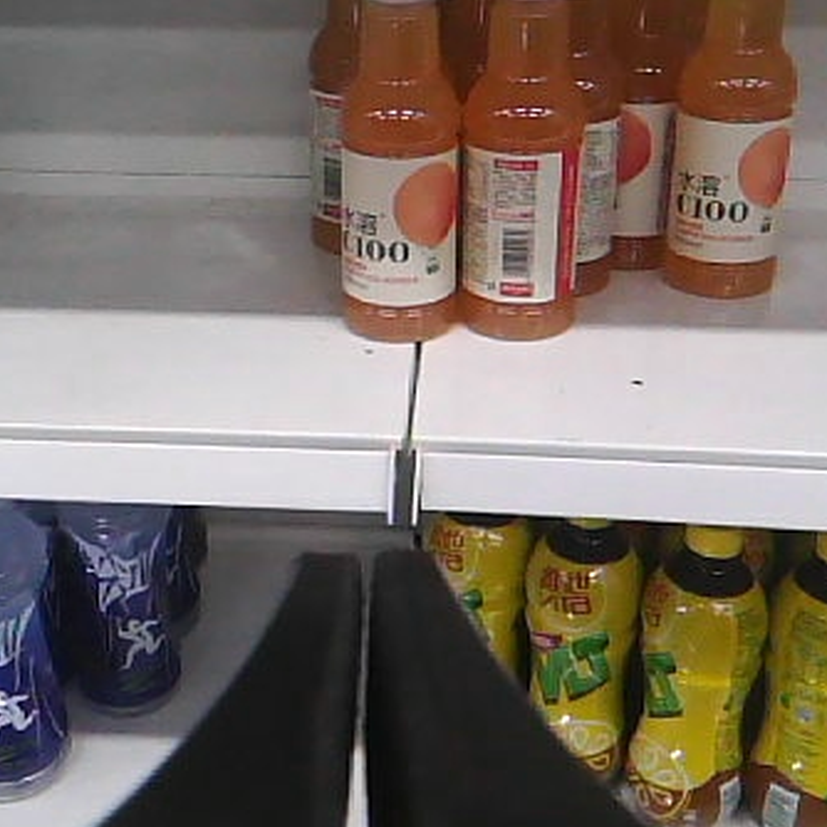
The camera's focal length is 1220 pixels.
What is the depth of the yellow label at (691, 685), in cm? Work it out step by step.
Physical size ≈ 5.6 cm
Endpoints: (643, 678), (746, 694)
Apparent size = √((746 - 643)² + (694 - 678)²) = 104 px
Depth = focal length · physical size / apparent size = 1220 · 5.6 / 104 = 65.7 cm
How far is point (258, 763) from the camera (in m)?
0.079
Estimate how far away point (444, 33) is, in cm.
63.9
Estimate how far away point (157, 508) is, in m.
0.798
